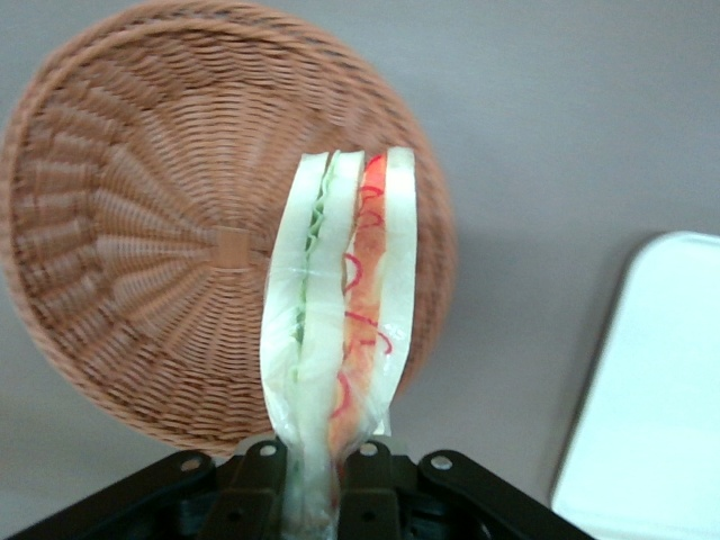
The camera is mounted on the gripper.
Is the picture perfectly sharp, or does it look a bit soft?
A bit soft
Guess how far the sandwich located at (338,338) is from the lens. [cm]
13.3 cm
What's the range from the camera to the point at (164,81), in cm?
27.6 cm
Depth estimate for the point at (435,116), please. [cm]
29.5 cm
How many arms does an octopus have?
An octopus has eight arms.
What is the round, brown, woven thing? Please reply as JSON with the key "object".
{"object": "wicker basket"}
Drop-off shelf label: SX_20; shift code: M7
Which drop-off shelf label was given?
The drop-off shelf label is SX_20.
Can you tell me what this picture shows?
A black gripper holds a wrapped sandwich over a brown wicker basket on a grey surface, with a white, rounded-corner object off to the right.
